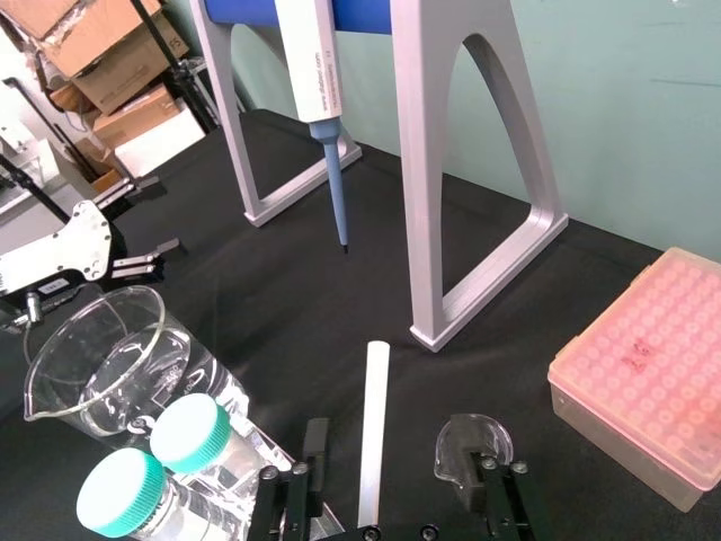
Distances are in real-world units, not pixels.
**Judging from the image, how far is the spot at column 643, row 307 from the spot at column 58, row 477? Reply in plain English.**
The real-world distance between the spot at column 643, row 307 and the spot at column 58, row 477 is approximately 44.9 centimetres.

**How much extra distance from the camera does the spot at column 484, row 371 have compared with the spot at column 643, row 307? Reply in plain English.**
The front-to-back separation from the spot at column 643, row 307 back to the spot at column 484, row 371 is 6.1 centimetres.

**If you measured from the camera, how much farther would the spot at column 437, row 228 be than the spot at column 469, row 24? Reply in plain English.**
The spot at column 437, row 228 is more remote from the camera than the spot at column 469, row 24 by 5.1 centimetres.

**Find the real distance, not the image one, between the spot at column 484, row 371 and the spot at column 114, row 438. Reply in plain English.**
The Euclidean distance from the spot at column 484, row 371 to the spot at column 114, row 438 measures 24.0 centimetres.

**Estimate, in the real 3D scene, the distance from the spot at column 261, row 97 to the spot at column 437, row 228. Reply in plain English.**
In the real scene, the spot at column 261, row 97 and the spot at column 437, row 228 are separated by 142.2 centimetres, point to point.

